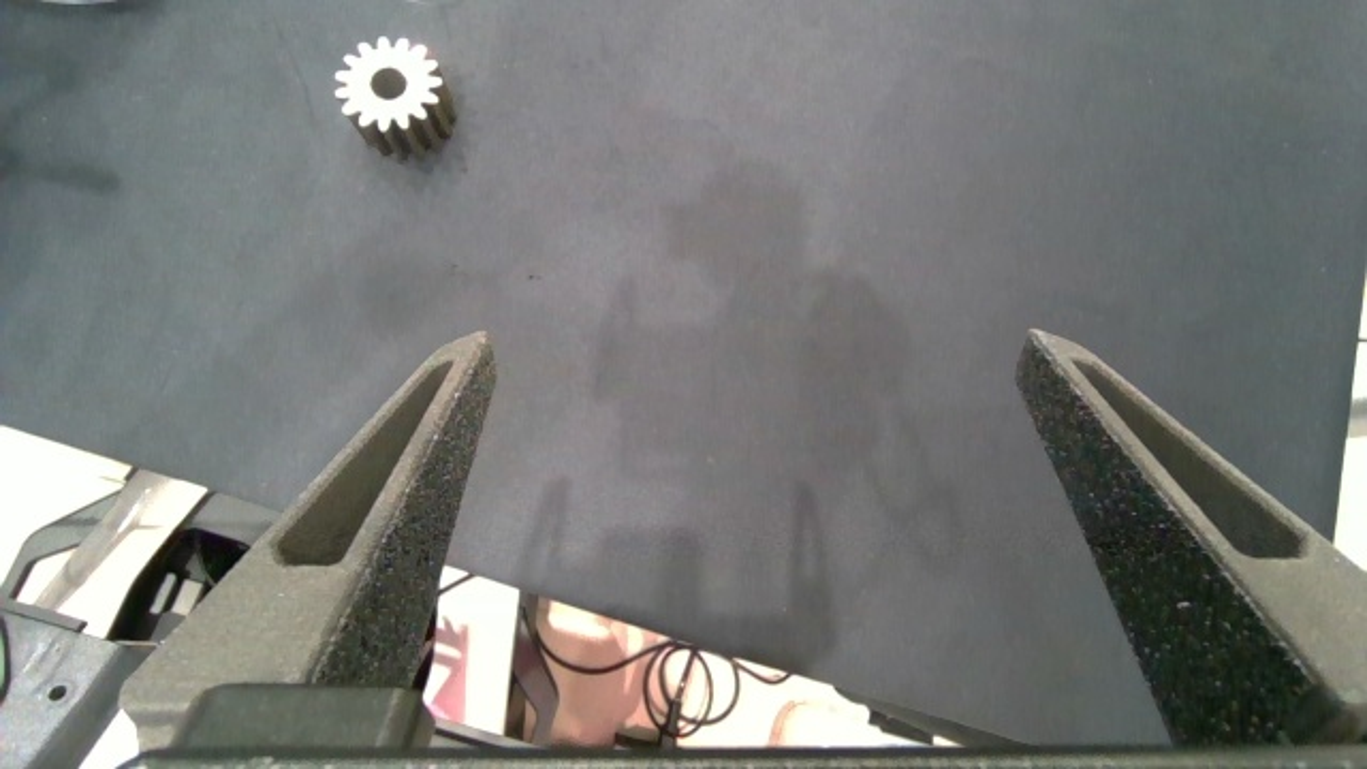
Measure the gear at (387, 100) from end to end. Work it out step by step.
True span ≈ 4.1 cm
Edges: (349, 117), (443, 77)
Span in the image = √((443 − 349)² + (117 − 77)²) = 102 px
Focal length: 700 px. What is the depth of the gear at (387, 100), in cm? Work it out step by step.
Depth = focal length × true span ÷ span in the image = 700 × 4.1 ÷ 102 = 28.1 cm
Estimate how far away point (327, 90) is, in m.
0.303
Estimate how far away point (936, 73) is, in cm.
33.0
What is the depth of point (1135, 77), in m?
0.339
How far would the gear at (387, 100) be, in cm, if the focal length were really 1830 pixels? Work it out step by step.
Depth = focal length × true span ÷ span in the image = 1830 × 4.1 ÷ 102 = 73.6 cm
